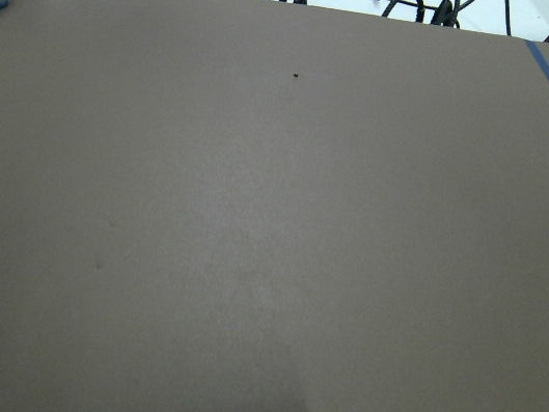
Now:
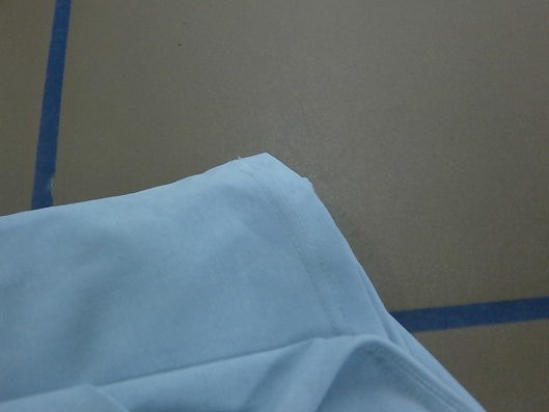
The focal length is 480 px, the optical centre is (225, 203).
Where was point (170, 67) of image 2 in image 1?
[79, 305]
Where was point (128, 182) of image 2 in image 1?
out of view
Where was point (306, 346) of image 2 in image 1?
out of view
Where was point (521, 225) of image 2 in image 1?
out of view
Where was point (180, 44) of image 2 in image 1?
[100, 259]
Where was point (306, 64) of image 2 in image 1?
[274, 312]
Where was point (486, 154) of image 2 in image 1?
out of view
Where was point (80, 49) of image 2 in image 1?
out of view
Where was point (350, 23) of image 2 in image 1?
[334, 239]
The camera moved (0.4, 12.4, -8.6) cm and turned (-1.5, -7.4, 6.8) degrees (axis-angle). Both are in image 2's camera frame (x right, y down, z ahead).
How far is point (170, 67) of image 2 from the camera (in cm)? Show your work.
Match in image 1: (79, 305)
Lens distortion: small
Corrected for the turn = (79, 305) rotated by (1.5, 7.4, -6.8) degrees = (157, 302)
Parallax in y = 302 − 67 = 235 px
Pixels from centre = 302 − 203 = 99 px
Depth = (focal length × move down − pixels from centre × move ahead) ÷ parallax = (480 × 12.4 − 99 × (-8.6)) ÷ 235 = (5952 − (-851.4)) ÷ 235 = 6803.4 ÷ 235 = 29.0 cm
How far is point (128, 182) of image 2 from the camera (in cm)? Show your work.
Match in image 1: out of view, so can't triangulate
Depth ≈ 24.2 cm
